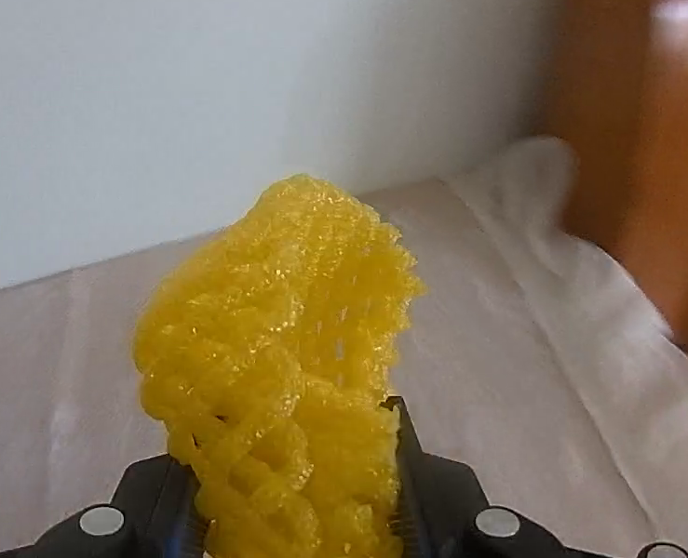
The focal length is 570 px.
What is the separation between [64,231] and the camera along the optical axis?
0.33 meters

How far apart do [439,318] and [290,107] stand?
14.7 cm

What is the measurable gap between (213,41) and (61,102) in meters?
0.09

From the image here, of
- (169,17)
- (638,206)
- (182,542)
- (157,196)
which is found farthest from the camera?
(157,196)

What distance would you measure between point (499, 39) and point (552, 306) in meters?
0.17

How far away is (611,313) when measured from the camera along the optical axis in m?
0.30

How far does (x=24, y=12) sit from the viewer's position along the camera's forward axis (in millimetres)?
234

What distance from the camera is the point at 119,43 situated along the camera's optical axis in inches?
10.39

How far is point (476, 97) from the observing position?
352 millimetres

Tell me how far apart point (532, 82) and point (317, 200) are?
29.7 centimetres

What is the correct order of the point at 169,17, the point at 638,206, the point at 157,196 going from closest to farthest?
the point at 169,17
the point at 638,206
the point at 157,196

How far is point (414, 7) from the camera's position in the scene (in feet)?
0.98

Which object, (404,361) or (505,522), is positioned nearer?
(505,522)

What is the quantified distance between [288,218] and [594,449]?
0.712ft

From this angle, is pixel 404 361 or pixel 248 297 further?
pixel 404 361

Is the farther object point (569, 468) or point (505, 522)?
point (569, 468)

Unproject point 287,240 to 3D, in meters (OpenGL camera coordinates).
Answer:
(-0.011, 0.007, -0.109)

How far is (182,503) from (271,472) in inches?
0.59

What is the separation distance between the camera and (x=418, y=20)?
0.998ft

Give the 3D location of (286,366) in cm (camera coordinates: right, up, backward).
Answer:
(-1.0, -1.5, -9.7)

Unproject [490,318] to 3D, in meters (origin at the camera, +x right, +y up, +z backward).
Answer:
(0.081, -0.022, -0.311)

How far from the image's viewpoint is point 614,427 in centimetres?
25.8

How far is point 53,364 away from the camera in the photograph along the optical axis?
11.63 inches
